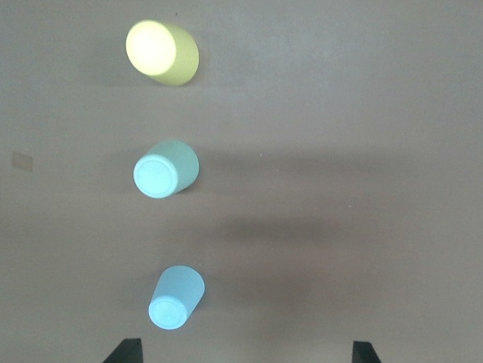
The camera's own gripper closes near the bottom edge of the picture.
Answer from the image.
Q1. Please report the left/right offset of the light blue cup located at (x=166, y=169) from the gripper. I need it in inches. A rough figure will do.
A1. left 5

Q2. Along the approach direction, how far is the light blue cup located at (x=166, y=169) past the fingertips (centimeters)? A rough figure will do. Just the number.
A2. 29

